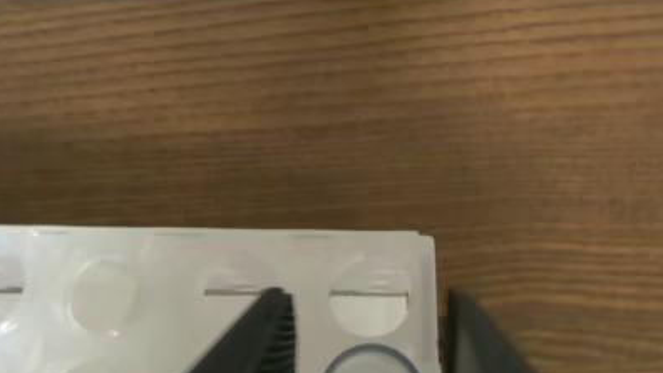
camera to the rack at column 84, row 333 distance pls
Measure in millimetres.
126 mm
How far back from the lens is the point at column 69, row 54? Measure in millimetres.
261 mm
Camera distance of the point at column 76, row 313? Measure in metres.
0.13 m
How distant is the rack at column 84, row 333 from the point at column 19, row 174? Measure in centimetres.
14 cm
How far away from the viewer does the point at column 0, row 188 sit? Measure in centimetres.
24 cm
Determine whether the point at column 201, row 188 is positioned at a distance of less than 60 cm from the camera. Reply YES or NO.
YES
